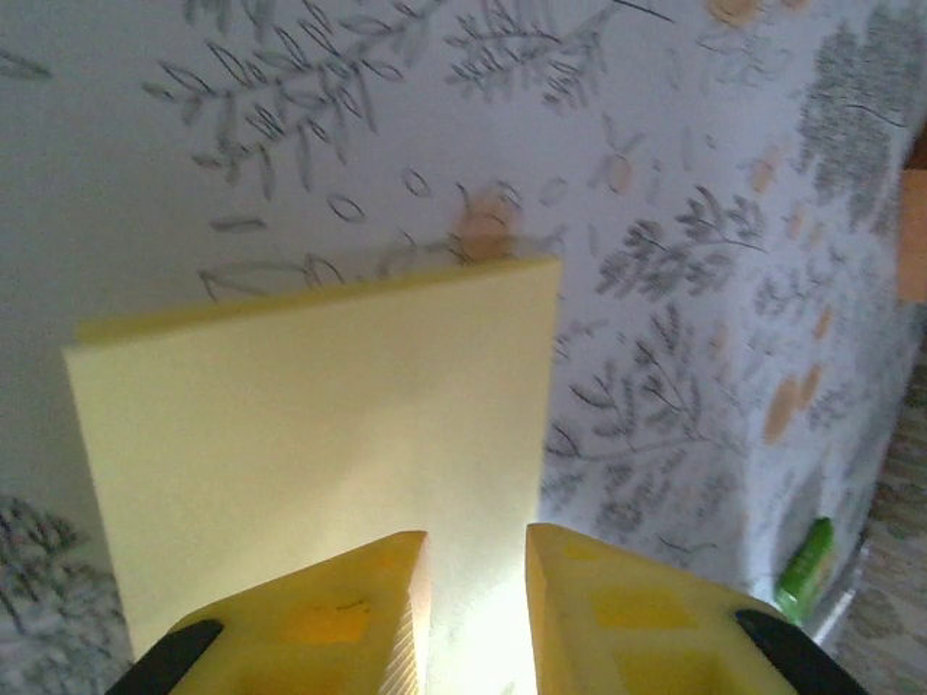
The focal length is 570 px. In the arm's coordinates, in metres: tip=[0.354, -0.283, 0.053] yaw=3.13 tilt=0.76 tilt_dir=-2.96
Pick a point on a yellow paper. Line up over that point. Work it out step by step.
Yellow paper: at (268, 435)
Going straight down, the gripper lands at: (376, 484)
Gap right in the picture ~ -0.020 m
Gap up in the picture ~ 0.019 m
Picture right, in the arm's axes = (cos(yaw), sin(yaw)) = (cos(3.13), sin(3.13)) = (-1.000, 0.012)
Picture up, in the arm's axes = (-sin(yaw), cos(yaw)) = (-0.012, -1.000)
Move = gap right * picture right + gap up * picture up = -0.020 * (-1.000, 0.012) + 0.019 * (-0.012, -1.000) = (0.020, -0.019) m
Target = tip + move = (0.354, -0.283) + (0.020, -0.019) = (0.374, -0.302) m
Length of the move = sqrt(0.020**2 + (-0.019)**2) = 0.028 m
Lined up before moving (within 0.02 m)? 0.028 >= 0.02, so no
